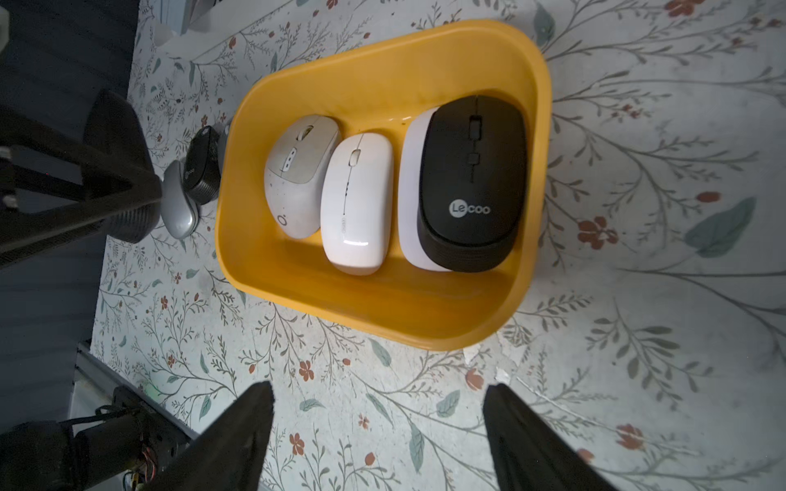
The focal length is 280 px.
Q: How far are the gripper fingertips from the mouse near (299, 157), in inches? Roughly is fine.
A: 8 in.
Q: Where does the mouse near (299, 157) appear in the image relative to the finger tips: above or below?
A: Above.
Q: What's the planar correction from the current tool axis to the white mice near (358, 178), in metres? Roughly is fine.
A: Left by 0.02 m, up by 0.03 m.
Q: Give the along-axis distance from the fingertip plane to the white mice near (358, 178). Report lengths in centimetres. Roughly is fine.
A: 15 cm.
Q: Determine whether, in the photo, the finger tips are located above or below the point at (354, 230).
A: Below.
